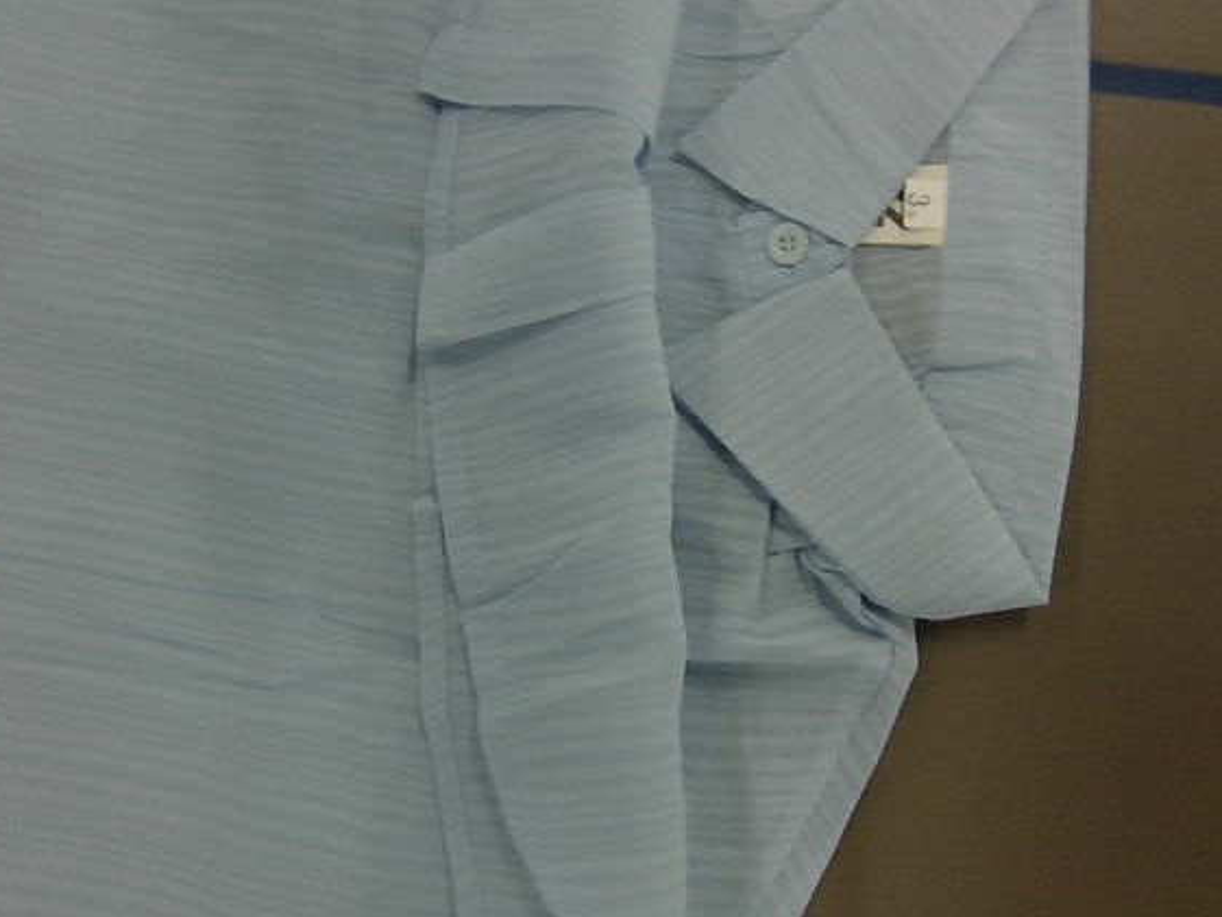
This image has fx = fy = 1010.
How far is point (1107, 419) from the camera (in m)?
0.283
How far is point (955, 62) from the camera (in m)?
0.300
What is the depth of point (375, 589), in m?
0.283
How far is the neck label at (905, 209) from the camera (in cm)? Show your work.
True size ≈ 2.1 cm
Endpoints: (904, 247), (907, 179)
Apparent size = √((907 - 904)² + (247 - 179)²) = 68 px
Depth = focal length · true size / apparent size = 1010 · 2.1 / 68 = 31.2 cm
